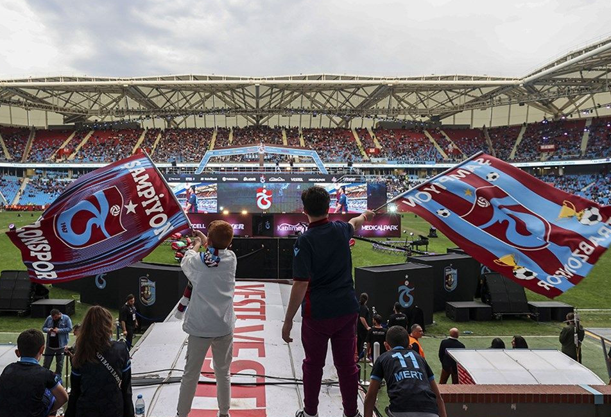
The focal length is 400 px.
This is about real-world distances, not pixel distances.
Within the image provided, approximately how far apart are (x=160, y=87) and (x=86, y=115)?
19.1 meters

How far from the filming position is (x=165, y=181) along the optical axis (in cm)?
527

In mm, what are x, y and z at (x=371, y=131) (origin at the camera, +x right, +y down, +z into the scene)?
(11180, -13042, 68651)

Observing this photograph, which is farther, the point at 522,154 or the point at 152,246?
the point at 522,154

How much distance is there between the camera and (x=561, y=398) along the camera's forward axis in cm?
453

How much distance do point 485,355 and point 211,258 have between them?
15.5 feet

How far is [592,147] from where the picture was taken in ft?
184

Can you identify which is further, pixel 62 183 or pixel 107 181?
pixel 62 183

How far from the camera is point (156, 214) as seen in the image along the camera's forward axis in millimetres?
5174

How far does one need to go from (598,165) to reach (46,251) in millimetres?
68231

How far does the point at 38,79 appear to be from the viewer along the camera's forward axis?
51.0 m

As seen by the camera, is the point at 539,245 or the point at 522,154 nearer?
the point at 539,245

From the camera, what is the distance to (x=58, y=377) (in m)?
3.16

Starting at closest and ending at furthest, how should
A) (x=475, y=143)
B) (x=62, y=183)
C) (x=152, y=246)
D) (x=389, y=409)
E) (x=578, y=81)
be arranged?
(x=389, y=409) < (x=152, y=246) < (x=578, y=81) < (x=62, y=183) < (x=475, y=143)

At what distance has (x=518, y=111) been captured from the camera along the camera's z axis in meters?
67.7

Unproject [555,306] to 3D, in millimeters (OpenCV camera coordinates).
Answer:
(7301, 2859, 11781)

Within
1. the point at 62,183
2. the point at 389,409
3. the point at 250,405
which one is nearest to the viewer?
the point at 389,409

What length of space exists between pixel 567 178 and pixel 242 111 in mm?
46941

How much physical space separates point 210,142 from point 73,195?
61158 mm

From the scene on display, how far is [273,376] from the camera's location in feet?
16.1

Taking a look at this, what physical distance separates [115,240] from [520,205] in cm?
511

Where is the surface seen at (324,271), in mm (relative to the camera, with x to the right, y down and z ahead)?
(144, 482, 3066)

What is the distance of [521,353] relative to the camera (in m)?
6.11
